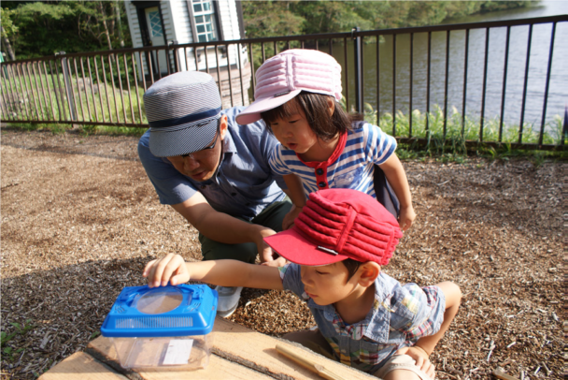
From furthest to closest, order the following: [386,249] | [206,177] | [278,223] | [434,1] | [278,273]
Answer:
1. [434,1]
2. [278,223]
3. [206,177]
4. [278,273]
5. [386,249]

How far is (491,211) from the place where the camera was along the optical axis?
3125 mm

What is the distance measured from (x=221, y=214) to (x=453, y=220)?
1837 millimetres

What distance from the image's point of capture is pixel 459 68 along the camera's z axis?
1680 cm

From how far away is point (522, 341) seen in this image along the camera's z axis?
6.24 ft

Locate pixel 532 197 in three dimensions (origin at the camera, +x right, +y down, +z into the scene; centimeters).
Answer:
(194, 5, 325)

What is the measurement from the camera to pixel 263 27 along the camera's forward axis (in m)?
26.1

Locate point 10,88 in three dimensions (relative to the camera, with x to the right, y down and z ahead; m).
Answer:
(-5.18, -1.92, 7.91)

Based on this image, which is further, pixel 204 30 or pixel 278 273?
pixel 204 30

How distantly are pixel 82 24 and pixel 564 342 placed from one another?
31.1 meters

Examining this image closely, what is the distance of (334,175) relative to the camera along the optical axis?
199cm

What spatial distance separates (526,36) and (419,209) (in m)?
23.4

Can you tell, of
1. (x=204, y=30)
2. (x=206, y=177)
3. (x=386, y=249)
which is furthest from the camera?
(x=204, y=30)

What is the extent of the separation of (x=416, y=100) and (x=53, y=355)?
38.3ft

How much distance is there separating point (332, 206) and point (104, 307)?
183cm

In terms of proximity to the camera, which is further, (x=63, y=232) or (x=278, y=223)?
(x=63, y=232)

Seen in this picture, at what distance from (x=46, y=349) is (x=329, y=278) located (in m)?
1.68

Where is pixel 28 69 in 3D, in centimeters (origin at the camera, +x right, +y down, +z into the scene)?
(-434, -204, 709)

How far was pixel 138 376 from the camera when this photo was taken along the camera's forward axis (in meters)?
1.19

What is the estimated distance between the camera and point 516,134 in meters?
4.45

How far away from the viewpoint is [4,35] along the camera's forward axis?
67.5 ft

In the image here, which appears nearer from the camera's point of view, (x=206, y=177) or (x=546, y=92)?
(x=206, y=177)

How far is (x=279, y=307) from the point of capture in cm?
231
